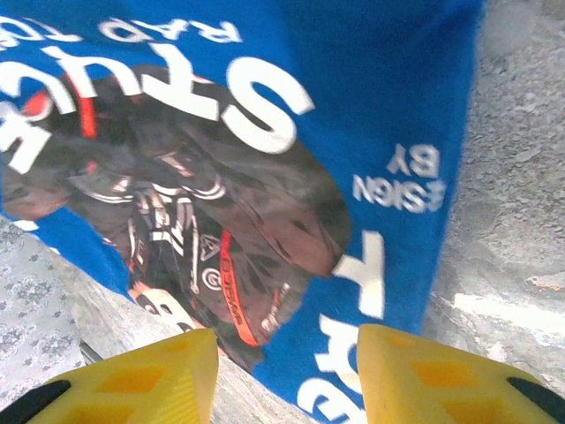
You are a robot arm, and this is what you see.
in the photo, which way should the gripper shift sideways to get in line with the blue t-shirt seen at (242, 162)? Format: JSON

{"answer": "left"}

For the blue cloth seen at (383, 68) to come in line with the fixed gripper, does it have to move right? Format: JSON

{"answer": false}

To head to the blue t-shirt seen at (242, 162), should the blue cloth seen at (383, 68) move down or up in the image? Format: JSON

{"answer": "down"}

